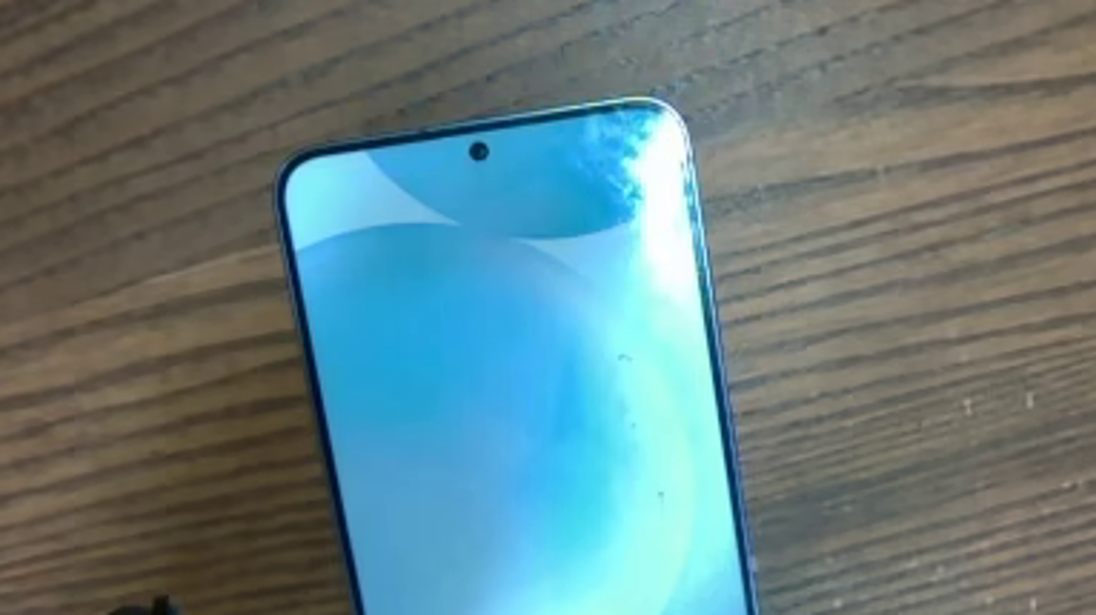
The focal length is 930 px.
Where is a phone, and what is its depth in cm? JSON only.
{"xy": [493, 241], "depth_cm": 16.8}
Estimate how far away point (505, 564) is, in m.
0.17
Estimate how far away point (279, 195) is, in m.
0.17
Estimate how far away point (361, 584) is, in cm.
17.4
